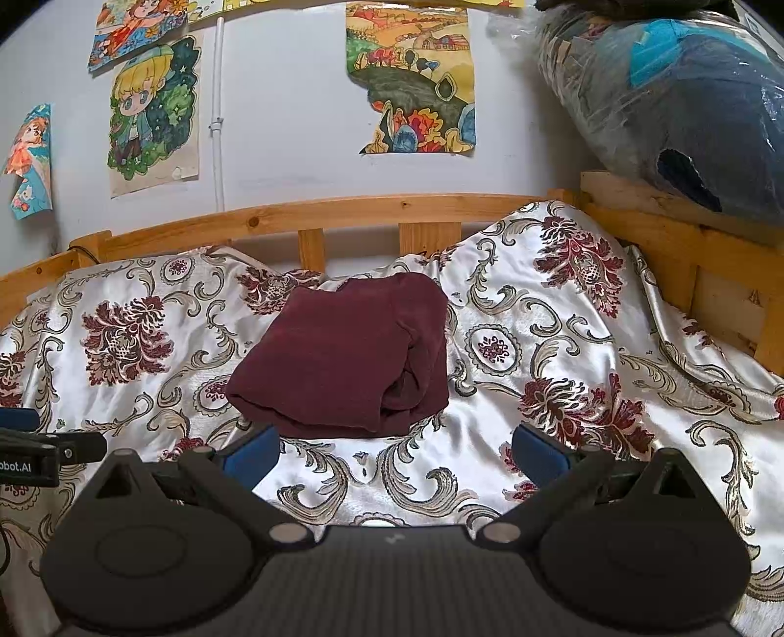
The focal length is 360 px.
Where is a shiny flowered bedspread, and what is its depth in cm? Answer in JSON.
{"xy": [562, 332], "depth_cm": 39.3}
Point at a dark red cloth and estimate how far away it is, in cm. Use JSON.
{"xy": [352, 361], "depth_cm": 35.2}
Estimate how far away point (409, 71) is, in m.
0.578
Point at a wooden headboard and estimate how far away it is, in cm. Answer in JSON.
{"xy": [679, 248], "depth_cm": 38.3}
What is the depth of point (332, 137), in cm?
62.9
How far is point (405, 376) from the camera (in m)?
0.352
